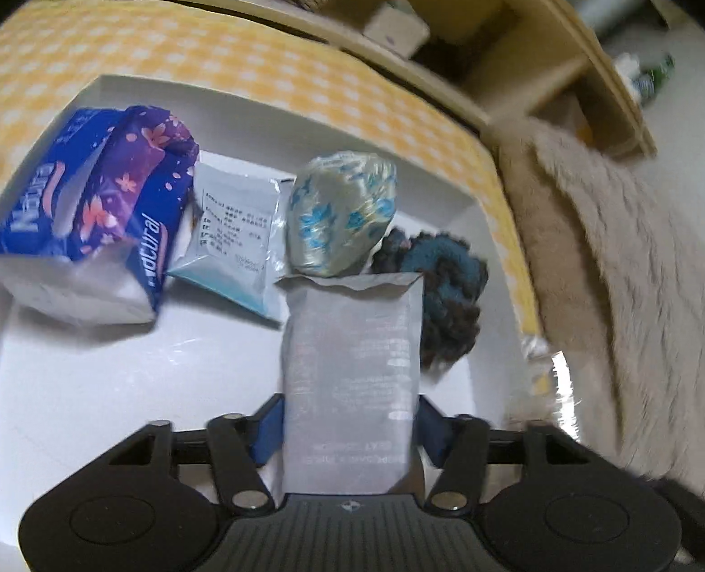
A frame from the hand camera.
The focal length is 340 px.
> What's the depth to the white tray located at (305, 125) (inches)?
Estimated at 8.4 inches.
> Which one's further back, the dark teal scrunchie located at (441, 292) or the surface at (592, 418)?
The farther one is the surface at (592, 418).
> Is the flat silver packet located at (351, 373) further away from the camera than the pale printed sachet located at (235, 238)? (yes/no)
no
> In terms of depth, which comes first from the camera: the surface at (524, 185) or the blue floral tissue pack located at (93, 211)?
The blue floral tissue pack located at (93, 211) is nearer.
